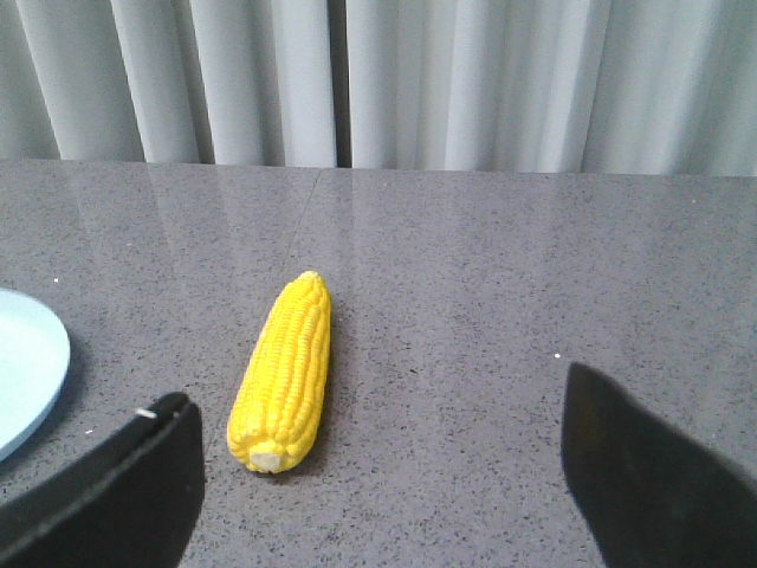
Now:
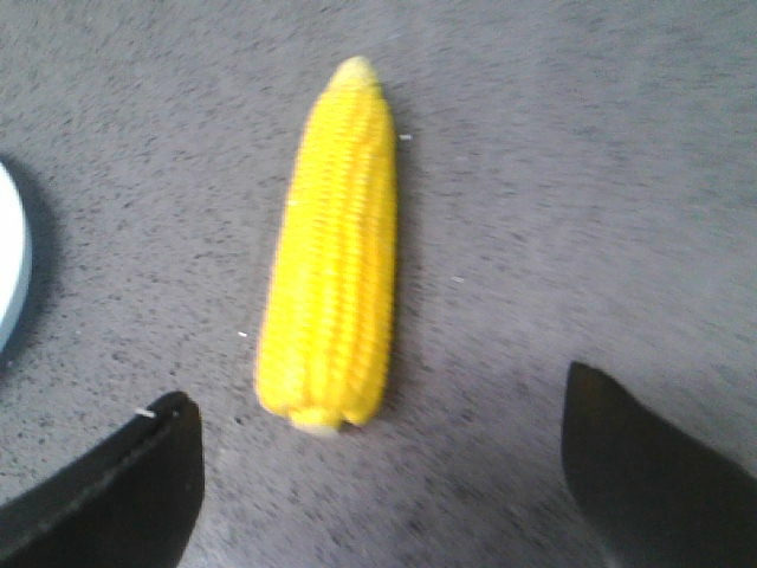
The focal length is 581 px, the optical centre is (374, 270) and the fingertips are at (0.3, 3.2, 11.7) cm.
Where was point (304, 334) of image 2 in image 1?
[264, 391]
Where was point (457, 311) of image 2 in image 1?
[369, 411]
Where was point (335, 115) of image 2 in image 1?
[295, 290]
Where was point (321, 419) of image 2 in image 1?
[270, 449]
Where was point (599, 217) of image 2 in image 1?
[464, 360]
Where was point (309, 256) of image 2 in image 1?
[271, 354]
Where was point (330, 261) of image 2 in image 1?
[285, 356]
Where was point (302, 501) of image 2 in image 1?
[248, 527]
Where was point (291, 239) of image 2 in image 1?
[260, 348]
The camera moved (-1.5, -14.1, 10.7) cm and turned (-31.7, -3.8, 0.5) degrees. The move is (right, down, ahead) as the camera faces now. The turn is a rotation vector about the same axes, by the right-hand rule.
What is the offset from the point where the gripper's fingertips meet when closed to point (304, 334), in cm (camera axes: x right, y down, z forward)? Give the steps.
Same point in image 1: (264, 391)
Lens distortion: small
Without the rotation = (264, 391) rotated by (31.7, 3.8, -0.5) degrees = (300, 60)
Shift in y = 60 - 334 = -274 px
Pixels from centre = 60 - 270 = -210 px
Depth = (focal length * move down - pixels from centre * move ahead) / shift = (581 * (-14.1) - (-210) * 10.7) / (-274) = (-8192.1 - (-2247)) / (-274) = -5945.1 / (-274) = 21.7 cm
Right of the camera = (x - centre x) * depth / focal length = (304 - 374) * 21.7 / 581 = -2.6 cm
Down from the camera = (y - centre y) * depth / focal length = (334 - 270) * 21.7 / 581 = 2.4 cm
Offset = (right, down, depth) - fingertips = (-2.6, 2.4, 21.7) - (0.3, 3.2, 11.7) = (-2.9, -0.8, 10.0) cm
Would closing now pinch that exact spot? no
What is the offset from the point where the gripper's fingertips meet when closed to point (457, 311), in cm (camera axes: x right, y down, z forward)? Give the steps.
Same point in image 1: (369, 411)
Lens distortion: small
Without the rotation = (369, 411) rotated by (31.7, 3.8, -0.5) degrees = (409, 80)
Shift in y = 80 - 311 = -231 px
Pixels from centre = 80 - 270 = -190 px
Depth = (focal length * move down - pixels from centre * move ahead) / shift = (581 * (-14.1) - (-190) * 10.7) / (-231) = (-8192.1 - (-2033)) / (-231) = -6159.1 / (-231) = 26.7 cm
Right of the camera = (x - centre x) * depth / focal length = (457 - 374) * 26.7 / 581 = 3.8 cm
Down from the camera = (y - centre y) * depth / focal length = (311 - 270) * 26.7 / 581 = 1.9 cm
Offset = (right, down, depth) - fingertips = (3.8, 1.9, 26.7) - (0.3, 3.2, 11.7) = (3.5, -1.3, 15.0) cm
Would closing now pinch that exact spot? no
